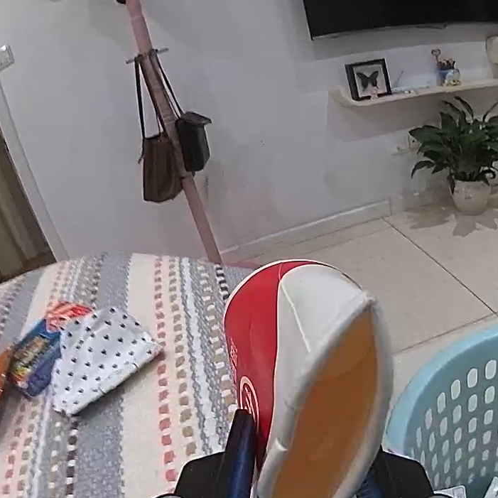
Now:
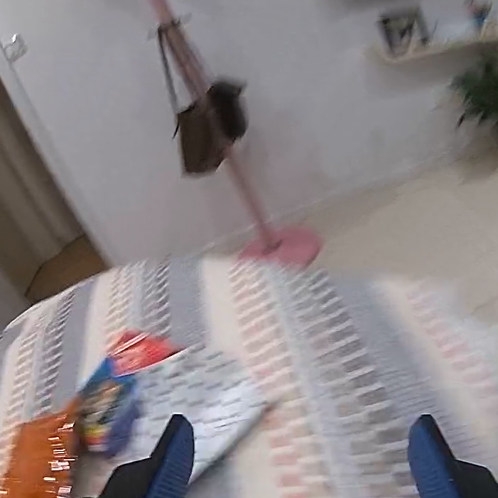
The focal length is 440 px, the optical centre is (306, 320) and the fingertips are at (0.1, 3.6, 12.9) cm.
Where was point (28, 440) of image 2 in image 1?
out of view
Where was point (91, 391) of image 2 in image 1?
[24, 344]
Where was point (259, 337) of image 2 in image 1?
[168, 307]
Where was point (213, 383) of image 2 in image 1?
[120, 338]
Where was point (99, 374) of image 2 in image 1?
[33, 332]
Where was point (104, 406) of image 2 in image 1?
[31, 354]
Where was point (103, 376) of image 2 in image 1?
[36, 333]
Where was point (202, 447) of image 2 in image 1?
[102, 383]
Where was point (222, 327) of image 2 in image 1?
[139, 298]
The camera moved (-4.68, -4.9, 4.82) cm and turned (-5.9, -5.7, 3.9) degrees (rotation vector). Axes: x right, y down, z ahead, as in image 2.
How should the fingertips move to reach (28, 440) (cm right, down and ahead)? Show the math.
In image 1: out of view, so can't triangulate
Estimated depth ≈ 26.7 cm
Right of the camera ≈ -20.5 cm
Down from the camera ≈ 8.8 cm
Offset = (right, down, depth) − fingertips = (-20.5, 8.8, 26.7) − (0.1, 3.6, 12.9) = (-20.6, 5.2, 13.8) cm
Would the fingertips close on that exact spot? no
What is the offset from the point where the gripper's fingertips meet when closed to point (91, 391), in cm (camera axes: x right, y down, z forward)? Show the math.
In image 1: (24, 344)
Lens distortion: large, but it mostly cancels out here
With the camera's turn undone = (24, 344) rotated by (5.9, 5.7, -3.9) degrees = (83, 315)
Shift in y = 315 − 391 = -76 px
Pixels from centre = 315 − 320 = -5 px
Depth = (focal length × move down − pixels from centre × move ahead) ÷ shift = (440 × (-4.9) − (-5) × 4.82) ÷ (-76) = (-2156 − (-24.1)) ÷ (-76) = -2131.9 ÷ (-76) = 28.1 cm
Right of the camera ≈ -15.1 cm
Down from the camera ≈ 5.0 cm
Offset = (right, down, depth) − fingertips = (-15.1, 5.0, 28.1) − (0.1, 3.6, 12.9) = (-15.2, 1.4, 15.2) cm
Would the fingertips close on that exact spot? no
